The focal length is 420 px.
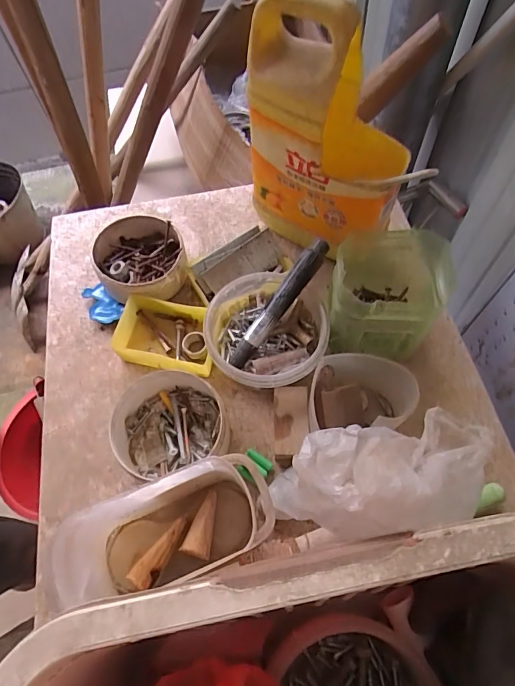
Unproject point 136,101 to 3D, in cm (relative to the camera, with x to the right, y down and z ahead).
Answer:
(-30.2, -60.1, 104.3)

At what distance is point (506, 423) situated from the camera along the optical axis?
580mm

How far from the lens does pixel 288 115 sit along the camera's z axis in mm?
329

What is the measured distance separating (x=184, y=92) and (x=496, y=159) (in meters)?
0.698

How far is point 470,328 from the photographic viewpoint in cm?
61.3

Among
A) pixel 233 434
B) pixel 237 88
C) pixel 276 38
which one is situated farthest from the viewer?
pixel 237 88

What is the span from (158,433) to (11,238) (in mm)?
1420

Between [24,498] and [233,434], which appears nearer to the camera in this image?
[233,434]

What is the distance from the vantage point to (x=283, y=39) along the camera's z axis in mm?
320

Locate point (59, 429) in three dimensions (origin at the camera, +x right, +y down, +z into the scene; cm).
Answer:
(-18.5, 8.1, 39.3)

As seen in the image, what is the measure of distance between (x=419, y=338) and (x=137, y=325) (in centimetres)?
27.5

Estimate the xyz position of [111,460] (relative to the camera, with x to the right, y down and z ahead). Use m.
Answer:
(-0.133, 0.108, 0.382)

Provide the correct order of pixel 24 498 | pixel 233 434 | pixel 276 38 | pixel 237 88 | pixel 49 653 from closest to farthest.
pixel 49 653 < pixel 276 38 < pixel 233 434 < pixel 24 498 < pixel 237 88

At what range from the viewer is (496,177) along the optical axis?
0.573 m

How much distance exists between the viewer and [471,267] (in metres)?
0.670

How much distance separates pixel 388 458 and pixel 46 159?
6.558ft

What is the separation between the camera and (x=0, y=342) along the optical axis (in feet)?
4.895

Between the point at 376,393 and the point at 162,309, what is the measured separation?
0.226 m

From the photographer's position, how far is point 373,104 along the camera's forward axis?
461 mm

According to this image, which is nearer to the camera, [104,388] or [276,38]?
[276,38]

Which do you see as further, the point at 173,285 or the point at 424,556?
the point at 173,285

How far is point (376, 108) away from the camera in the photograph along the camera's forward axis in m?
0.470

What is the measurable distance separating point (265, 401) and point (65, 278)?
0.878 ft
